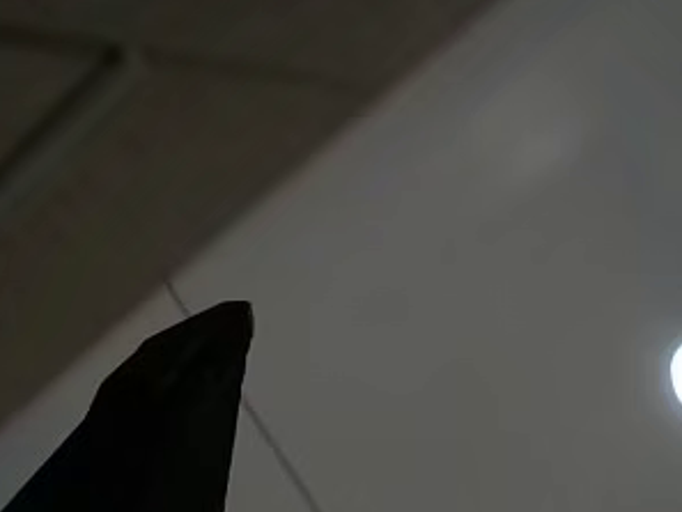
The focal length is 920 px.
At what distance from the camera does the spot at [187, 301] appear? About 68.8 centimeters.
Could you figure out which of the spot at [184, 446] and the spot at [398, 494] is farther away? The spot at [398, 494].
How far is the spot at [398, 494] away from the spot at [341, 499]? About 4.9 centimeters.
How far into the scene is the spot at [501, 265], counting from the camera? About 60.0 centimeters.
